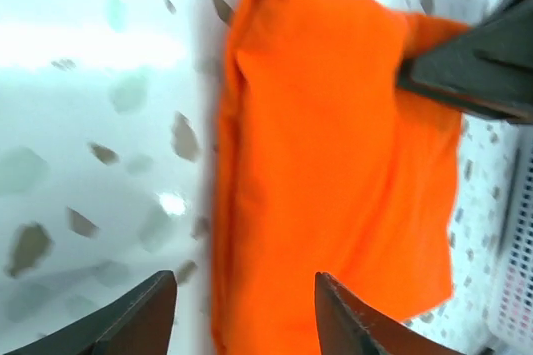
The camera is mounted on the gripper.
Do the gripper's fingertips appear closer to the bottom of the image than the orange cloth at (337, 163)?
Yes.
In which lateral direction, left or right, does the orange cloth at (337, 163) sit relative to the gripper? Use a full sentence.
The orange cloth at (337, 163) lies to the gripper's right.
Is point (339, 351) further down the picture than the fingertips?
Yes.
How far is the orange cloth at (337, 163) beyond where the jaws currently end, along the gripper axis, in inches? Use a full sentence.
Counting only the direction the gripper points, the orange cloth at (337, 163) is ahead of the jaw tips by 3 in.
